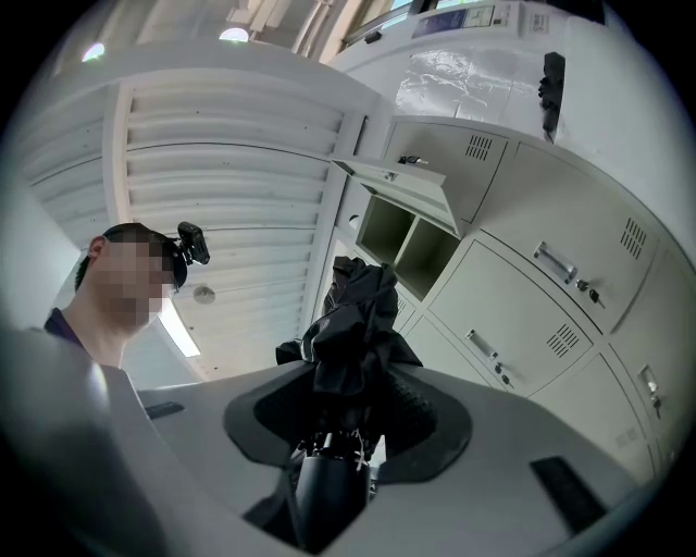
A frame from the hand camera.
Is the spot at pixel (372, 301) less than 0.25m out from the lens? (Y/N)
Y
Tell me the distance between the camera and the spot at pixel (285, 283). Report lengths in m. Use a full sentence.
The distance between the camera and the spot at pixel (285, 283) comes out to 2.06m.
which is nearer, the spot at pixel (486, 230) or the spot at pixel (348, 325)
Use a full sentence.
Comparing the spot at pixel (486, 230) with the spot at pixel (348, 325), the nearer to the camera is the spot at pixel (348, 325).
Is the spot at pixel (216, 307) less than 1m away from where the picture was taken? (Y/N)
N
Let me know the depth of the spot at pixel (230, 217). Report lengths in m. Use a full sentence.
In this image, the depth of the spot at pixel (230, 217) is roughly 1.25m.
